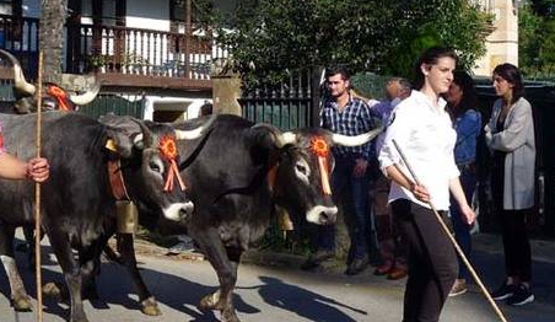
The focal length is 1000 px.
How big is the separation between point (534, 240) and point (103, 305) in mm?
5823

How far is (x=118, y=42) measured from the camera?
77.9 ft

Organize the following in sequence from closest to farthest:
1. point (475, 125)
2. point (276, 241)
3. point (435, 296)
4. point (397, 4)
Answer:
point (435, 296) < point (475, 125) < point (276, 241) < point (397, 4)

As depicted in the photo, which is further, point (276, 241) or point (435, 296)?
point (276, 241)

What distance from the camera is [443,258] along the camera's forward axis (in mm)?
6324

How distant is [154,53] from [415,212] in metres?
18.7

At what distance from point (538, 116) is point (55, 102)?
6144 mm

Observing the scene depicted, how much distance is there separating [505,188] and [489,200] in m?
4.20

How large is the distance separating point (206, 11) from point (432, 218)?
11.0 m

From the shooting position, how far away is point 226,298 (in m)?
7.52

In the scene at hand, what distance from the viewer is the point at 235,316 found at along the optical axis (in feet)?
25.0

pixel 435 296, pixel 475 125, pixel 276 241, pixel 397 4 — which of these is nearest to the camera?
pixel 435 296

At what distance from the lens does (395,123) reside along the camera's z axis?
652 cm

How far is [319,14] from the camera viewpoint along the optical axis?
1493 cm

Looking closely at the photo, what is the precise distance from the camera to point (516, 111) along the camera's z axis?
28.6 feet

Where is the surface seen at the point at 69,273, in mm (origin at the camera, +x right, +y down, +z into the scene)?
(-1550, 837, 7423)

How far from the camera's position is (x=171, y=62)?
80.9 ft

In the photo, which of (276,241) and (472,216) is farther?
(276,241)

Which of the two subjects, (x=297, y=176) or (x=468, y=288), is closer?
(x=297, y=176)

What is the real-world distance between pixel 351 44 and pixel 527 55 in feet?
103

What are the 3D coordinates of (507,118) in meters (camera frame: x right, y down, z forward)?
(2.02, -0.37, 8.76)

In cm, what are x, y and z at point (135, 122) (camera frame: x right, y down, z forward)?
(-109, -30, 765)

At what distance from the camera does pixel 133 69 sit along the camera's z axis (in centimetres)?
2389
